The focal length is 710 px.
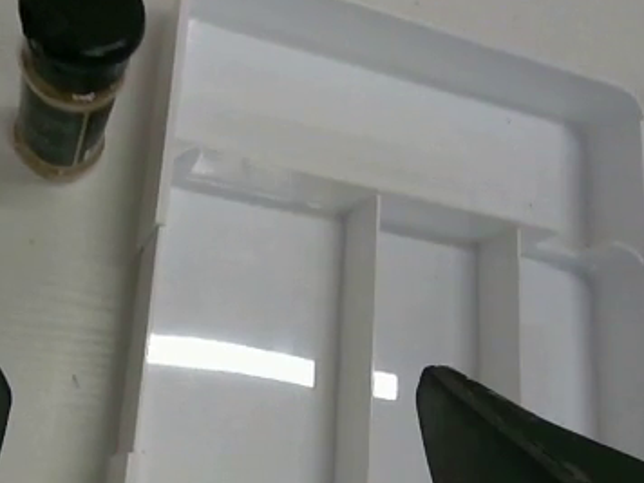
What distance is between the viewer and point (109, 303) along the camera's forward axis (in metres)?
0.304

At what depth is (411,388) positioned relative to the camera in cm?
35.3

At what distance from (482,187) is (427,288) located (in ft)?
0.248

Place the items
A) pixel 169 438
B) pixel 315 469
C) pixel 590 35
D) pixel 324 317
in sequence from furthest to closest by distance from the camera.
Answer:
pixel 590 35, pixel 324 317, pixel 315 469, pixel 169 438

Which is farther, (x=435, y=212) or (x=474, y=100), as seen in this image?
(x=474, y=100)

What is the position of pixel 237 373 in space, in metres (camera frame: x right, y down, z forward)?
(-0.038, 0.060, 0.317)

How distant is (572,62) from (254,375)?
0.302 m

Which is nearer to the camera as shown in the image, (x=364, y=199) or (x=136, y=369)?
(x=136, y=369)

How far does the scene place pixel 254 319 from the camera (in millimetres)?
328

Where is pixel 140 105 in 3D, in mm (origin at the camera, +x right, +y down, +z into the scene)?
(-88, -65, 338)

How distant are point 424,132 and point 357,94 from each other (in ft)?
0.143

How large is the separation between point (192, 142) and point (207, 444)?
0.473 feet

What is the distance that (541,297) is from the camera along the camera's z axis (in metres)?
0.406

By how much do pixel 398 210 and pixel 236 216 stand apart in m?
0.080

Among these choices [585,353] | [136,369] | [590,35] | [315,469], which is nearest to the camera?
[136,369]

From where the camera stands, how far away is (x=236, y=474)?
302 mm

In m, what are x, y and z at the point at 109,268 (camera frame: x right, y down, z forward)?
(-0.095, 0.012, 0.309)

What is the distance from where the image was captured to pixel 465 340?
376mm

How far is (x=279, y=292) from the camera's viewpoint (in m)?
0.338

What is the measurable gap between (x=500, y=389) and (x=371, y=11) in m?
0.198

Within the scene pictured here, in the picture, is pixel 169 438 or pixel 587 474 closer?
pixel 587 474

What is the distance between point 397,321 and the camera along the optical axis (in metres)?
0.361

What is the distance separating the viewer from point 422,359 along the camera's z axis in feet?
1.184
